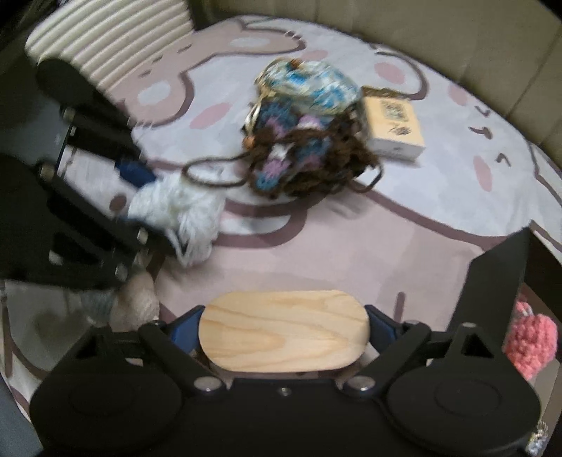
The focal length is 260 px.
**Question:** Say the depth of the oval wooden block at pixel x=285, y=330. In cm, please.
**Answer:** 10.4 cm

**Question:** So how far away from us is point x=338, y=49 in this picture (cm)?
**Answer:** 29.4 cm

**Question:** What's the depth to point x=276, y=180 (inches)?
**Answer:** 6.4 in

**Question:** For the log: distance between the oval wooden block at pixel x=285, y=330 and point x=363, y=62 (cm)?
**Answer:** 34.6 cm

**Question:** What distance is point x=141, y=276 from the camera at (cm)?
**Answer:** 15.0 cm

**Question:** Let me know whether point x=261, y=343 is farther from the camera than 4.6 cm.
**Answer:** yep

